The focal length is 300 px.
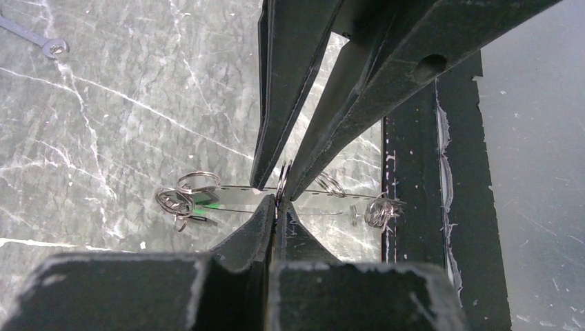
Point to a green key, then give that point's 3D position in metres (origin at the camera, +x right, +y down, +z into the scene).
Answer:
(204, 200), at (-0.098, 0.037, 0.334)

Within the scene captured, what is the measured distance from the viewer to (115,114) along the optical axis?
1.240 feet

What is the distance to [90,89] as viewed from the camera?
15.43 inches

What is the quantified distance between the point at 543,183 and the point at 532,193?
1.8cm

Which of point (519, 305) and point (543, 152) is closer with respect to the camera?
point (519, 305)

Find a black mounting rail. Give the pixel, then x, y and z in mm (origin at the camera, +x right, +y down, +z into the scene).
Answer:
(414, 172), at (139, 6, 337)

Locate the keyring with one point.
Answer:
(333, 185)

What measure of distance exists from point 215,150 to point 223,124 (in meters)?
0.036

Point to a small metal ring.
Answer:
(282,176)

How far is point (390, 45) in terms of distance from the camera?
0.262 ft

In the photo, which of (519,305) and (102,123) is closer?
(519,305)

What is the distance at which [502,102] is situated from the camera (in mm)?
362

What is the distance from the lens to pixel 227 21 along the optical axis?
426 millimetres

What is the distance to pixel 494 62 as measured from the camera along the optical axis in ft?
1.254

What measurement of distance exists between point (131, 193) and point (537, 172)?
461 millimetres

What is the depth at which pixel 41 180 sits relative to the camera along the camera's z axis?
350 millimetres

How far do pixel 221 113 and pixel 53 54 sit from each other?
0.874ft

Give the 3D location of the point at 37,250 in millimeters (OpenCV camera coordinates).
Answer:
(-278, 91, 322)

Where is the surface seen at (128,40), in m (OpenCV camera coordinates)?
(-0.232, -0.181, 0.420)

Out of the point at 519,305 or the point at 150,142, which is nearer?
the point at 519,305

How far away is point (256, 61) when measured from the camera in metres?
0.400
